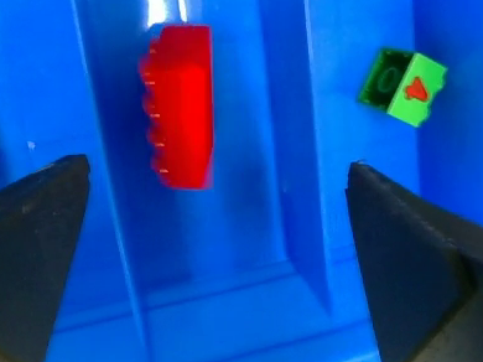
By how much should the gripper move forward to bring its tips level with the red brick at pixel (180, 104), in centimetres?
3.6 cm along the approach axis.
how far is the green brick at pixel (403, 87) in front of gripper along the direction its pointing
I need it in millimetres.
Looks like 72 mm.
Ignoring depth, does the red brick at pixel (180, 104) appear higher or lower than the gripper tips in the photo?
The red brick at pixel (180, 104) is higher in the photo.
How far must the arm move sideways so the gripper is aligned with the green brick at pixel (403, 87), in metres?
That's 0.084 m to the right.
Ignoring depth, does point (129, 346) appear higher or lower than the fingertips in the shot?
Point (129, 346) is lower in the shot.
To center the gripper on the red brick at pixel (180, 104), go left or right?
Left for the red brick at pixel (180, 104).
